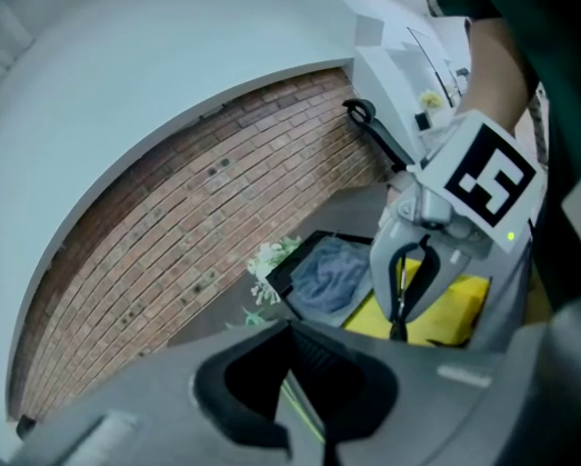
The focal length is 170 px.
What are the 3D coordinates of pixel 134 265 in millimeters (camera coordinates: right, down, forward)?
(-669, 136, 550)

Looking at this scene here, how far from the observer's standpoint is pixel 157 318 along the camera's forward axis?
597mm

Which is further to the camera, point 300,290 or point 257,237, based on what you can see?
point 257,237

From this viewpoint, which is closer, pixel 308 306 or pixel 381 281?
pixel 381 281

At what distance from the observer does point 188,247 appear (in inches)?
25.50

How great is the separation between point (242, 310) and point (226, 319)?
0.078 meters

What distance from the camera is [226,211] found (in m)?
0.704

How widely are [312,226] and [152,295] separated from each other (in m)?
0.789

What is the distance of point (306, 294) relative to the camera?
29.6 cm

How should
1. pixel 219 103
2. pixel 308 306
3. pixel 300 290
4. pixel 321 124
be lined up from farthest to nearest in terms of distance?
pixel 321 124 > pixel 219 103 > pixel 300 290 > pixel 308 306

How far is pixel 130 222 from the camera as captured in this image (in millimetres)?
533

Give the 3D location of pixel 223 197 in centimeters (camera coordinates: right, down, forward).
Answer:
(-29.0, -15.8, 69.5)

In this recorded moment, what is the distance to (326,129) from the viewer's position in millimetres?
880

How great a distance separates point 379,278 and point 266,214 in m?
0.671

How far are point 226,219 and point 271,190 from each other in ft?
0.829

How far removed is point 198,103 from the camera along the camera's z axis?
49.5 centimetres

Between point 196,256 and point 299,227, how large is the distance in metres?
0.496

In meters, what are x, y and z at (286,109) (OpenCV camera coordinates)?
(-0.016, -0.648, 0.771)

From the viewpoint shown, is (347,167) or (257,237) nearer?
(257,237)

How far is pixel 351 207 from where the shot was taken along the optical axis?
2.155 ft

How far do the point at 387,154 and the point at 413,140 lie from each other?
491mm

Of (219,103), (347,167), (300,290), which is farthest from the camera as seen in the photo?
(347,167)

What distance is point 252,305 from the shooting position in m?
0.498
